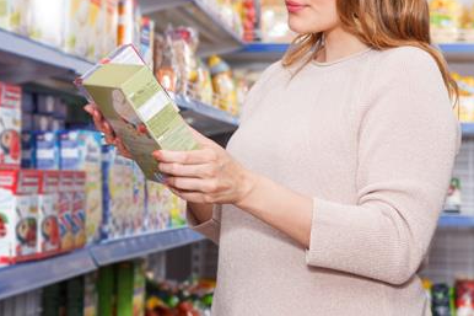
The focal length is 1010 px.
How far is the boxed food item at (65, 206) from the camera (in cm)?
237.1
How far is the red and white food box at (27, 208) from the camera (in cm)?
212.9
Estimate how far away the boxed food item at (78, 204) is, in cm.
247.9
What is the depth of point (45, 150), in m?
2.63
